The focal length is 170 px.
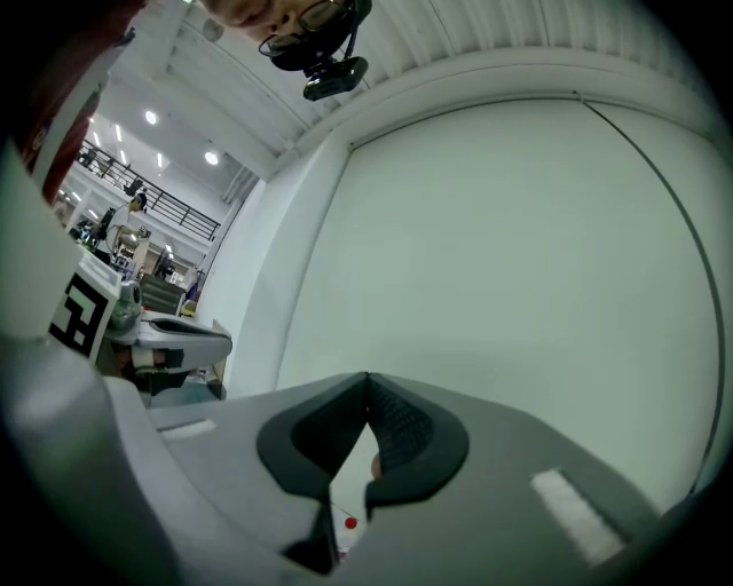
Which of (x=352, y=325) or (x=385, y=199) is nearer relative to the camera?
(x=352, y=325)

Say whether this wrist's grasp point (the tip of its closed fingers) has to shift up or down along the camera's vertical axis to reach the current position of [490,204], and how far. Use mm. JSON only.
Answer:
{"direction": "up", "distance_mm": 323}

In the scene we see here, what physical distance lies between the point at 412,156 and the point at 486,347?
910 mm

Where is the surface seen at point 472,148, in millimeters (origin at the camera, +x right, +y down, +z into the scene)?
(454, -616, 560)

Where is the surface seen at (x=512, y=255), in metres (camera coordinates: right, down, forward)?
(0.378, -0.088, 0.373)

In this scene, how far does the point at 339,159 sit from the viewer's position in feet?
3.60

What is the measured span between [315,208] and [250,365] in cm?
89.0

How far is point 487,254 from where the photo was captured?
41.3 centimetres

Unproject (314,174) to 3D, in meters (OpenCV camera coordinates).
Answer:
(-0.330, -0.704, 0.922)

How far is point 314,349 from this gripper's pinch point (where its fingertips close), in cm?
59.5

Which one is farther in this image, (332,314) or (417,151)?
(417,151)

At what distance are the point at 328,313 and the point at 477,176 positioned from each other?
0.77 metres

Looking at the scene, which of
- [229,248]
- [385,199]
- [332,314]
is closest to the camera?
[332,314]

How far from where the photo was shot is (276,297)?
75.9 centimetres

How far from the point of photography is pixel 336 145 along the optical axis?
42.00 inches

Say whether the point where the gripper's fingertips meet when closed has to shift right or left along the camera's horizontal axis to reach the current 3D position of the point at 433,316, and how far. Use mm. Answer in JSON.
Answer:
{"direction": "right", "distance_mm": 181}

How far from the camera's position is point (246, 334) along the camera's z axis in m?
0.64

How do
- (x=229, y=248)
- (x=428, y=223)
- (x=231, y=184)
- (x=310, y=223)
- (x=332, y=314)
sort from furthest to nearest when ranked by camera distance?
1. (x=231, y=184)
2. (x=229, y=248)
3. (x=310, y=223)
4. (x=332, y=314)
5. (x=428, y=223)

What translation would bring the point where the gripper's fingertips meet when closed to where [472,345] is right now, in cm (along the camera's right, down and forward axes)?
(25.4, 7.9, 25.7)

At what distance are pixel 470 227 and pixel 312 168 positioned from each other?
0.96 m

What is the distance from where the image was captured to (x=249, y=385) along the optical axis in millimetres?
616

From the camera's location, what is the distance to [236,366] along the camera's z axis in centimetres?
58.3

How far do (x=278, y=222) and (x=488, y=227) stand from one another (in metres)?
0.89

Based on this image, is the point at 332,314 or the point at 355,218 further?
the point at 355,218

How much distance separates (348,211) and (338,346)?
659mm

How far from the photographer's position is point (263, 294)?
70.7 cm

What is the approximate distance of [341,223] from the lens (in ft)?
2.75
